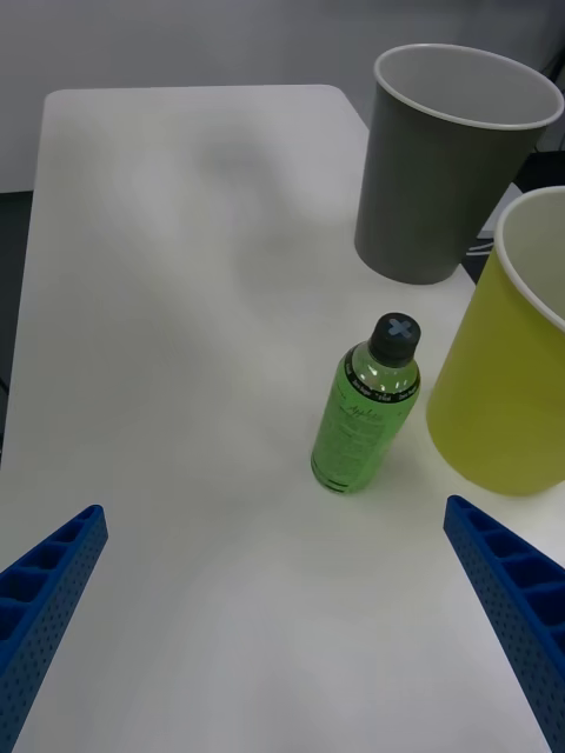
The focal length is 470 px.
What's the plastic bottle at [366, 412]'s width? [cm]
about 6.0 cm
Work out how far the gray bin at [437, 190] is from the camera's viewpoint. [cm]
about 51.5 cm
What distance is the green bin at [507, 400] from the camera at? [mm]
about 366 mm
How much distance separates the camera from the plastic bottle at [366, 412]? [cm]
about 33.3 cm
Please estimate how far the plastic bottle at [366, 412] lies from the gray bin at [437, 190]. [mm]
about 319 mm
